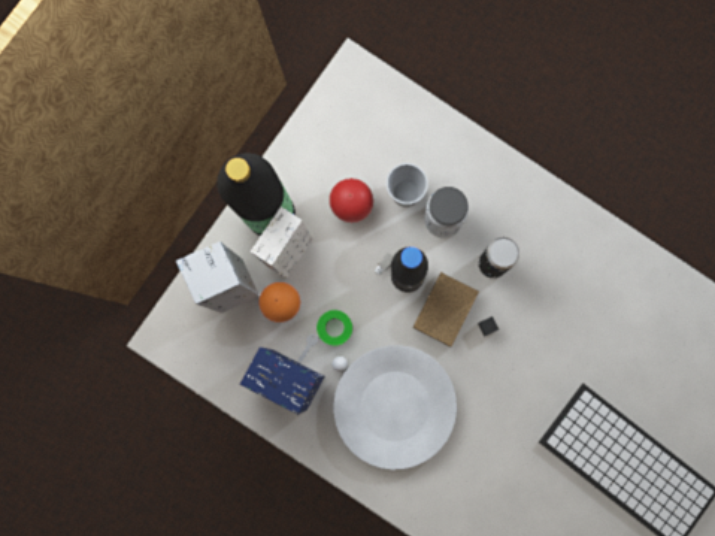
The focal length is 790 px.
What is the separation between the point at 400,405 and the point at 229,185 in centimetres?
48.5

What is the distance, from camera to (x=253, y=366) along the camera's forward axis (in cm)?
124.2

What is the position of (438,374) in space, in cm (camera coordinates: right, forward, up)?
(13.9, 135.6, -18.3)

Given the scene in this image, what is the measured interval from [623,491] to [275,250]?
0.716 meters

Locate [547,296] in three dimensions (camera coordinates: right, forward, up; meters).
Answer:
(0.336, 1.384, -0.050)

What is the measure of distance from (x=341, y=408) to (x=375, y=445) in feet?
0.286

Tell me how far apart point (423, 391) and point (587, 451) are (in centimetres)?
30.1

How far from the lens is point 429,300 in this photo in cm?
137.0

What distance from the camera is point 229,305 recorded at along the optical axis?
4.453 ft

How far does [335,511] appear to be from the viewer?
1952 millimetres

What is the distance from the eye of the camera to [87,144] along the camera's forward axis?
54.59 inches

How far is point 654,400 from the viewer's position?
1.353 meters

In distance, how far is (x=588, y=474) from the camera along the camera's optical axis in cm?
132.5

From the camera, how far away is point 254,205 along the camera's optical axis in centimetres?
117.6

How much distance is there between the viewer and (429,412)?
4.469 ft

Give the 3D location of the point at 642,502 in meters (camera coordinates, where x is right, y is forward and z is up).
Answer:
(0.489, 1.315, -0.403)

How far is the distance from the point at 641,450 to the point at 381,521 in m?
0.814
